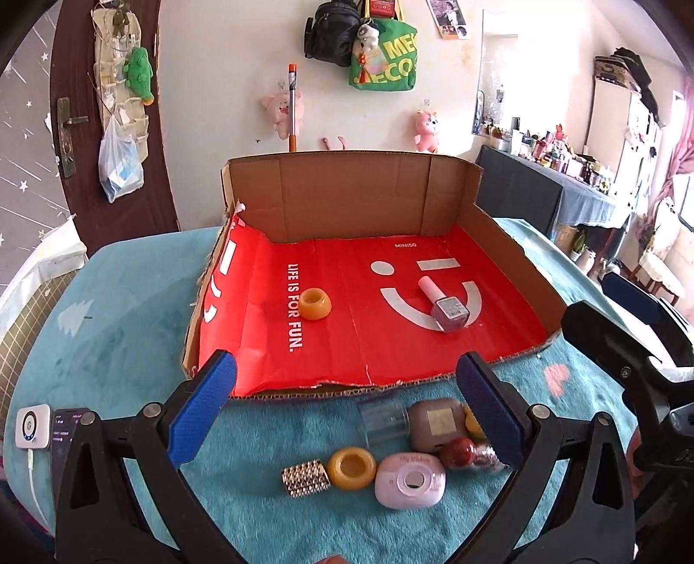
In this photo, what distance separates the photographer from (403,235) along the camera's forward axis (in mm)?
423

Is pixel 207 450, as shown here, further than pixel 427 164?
No

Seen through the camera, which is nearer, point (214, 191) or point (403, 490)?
point (403, 490)

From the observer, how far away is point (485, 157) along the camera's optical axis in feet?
4.495

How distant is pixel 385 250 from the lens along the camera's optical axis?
0.395m

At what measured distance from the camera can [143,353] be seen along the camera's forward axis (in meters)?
0.227

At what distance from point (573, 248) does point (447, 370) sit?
2.277m

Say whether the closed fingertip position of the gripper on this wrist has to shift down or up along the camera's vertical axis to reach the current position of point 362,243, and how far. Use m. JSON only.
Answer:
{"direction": "up", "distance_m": 0.086}

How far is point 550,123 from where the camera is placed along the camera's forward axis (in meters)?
1.305

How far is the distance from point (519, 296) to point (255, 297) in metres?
0.319

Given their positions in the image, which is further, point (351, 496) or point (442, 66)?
point (442, 66)

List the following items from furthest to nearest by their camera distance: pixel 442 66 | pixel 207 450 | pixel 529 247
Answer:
pixel 442 66 → pixel 529 247 → pixel 207 450

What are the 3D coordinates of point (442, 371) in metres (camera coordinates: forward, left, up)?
(0.235, -0.094, -0.091)

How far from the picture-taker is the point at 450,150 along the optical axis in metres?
1.389

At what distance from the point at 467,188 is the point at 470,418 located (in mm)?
337

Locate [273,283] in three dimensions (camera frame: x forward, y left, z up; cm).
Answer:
(32.4, 8.8, -0.7)

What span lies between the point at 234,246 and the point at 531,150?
71.75 inches

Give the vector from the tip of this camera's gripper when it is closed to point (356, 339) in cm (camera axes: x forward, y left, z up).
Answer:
(13.4, -1.2, -2.7)

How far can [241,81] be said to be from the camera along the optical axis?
0.963 meters

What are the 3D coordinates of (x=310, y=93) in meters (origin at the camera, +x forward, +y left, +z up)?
(1.075, 0.168, 0.893)

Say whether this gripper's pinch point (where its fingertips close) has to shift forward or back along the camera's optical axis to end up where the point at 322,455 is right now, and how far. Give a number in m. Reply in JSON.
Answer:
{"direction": "forward", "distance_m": 0.044}

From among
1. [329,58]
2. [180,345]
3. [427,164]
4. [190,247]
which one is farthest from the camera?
[329,58]

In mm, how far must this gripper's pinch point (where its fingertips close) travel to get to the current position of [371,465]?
106

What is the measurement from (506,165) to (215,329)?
1574 mm

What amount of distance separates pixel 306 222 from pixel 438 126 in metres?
1.226

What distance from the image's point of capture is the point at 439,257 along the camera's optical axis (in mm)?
389

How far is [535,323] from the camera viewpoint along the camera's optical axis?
25.4 centimetres
